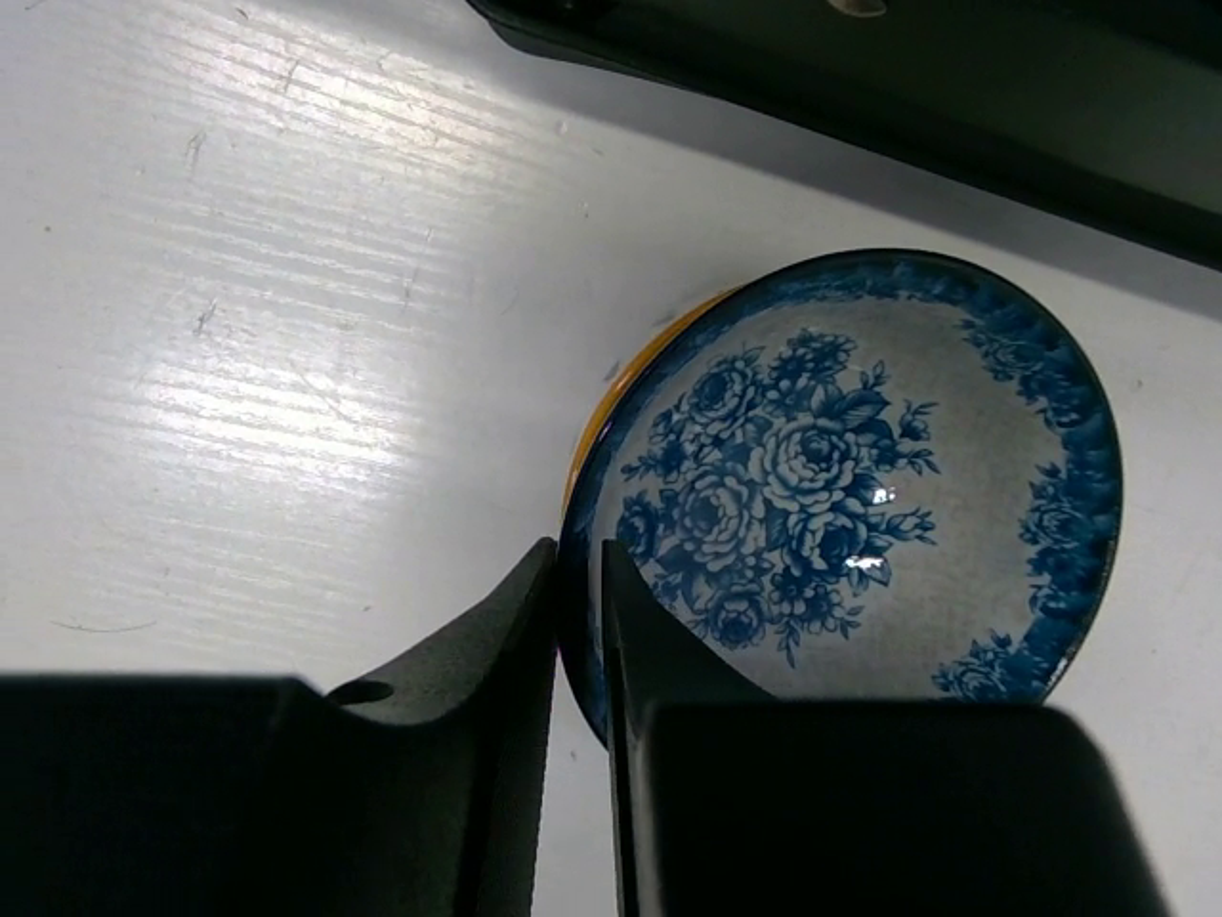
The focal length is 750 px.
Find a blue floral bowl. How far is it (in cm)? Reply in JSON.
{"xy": [860, 476], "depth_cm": 18.4}
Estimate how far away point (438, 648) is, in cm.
9.1
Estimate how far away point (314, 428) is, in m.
0.195
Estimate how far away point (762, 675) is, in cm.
18.8
